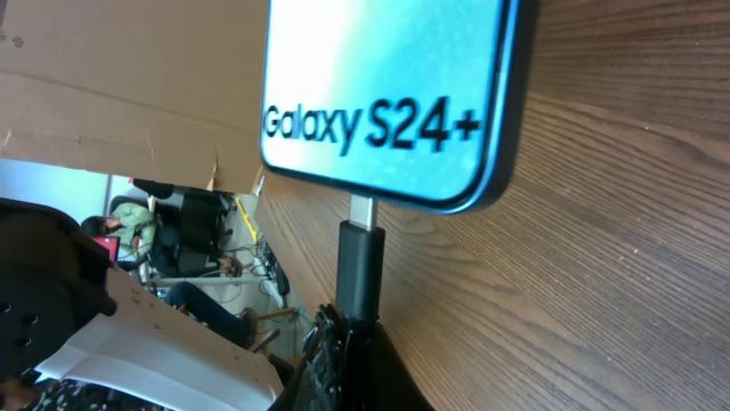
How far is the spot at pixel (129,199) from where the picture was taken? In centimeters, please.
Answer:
338.8 cm
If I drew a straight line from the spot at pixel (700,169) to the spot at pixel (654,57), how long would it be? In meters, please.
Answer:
0.088 m
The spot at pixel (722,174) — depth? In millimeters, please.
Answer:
229 mm
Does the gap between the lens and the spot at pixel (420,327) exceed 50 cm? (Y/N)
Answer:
N
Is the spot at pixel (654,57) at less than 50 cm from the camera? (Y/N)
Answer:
Y
